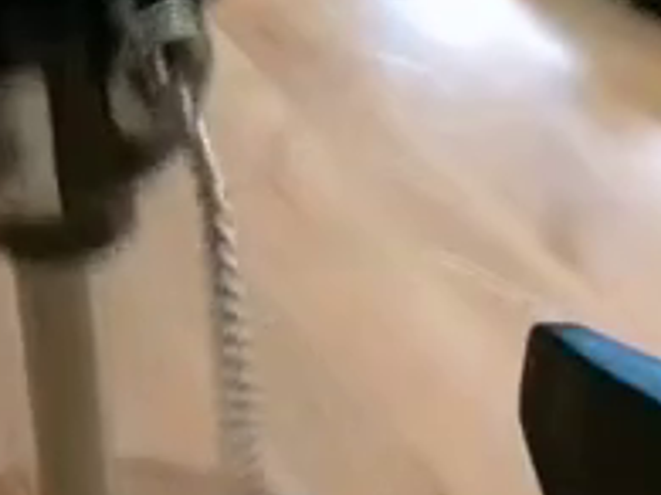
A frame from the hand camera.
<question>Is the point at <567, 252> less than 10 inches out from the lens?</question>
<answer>No.</answer>
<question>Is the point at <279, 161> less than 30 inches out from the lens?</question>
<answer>Yes.</answer>
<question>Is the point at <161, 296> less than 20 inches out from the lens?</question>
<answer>Yes.</answer>
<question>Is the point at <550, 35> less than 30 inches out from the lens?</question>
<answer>Yes.</answer>
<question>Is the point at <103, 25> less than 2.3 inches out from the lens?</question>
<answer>No.</answer>
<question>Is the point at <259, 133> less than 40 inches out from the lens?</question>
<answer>Yes.</answer>
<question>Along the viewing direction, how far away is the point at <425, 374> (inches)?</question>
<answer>Seen from the camera, the point at <425, 374> lies at a depth of 13.0 inches.</answer>
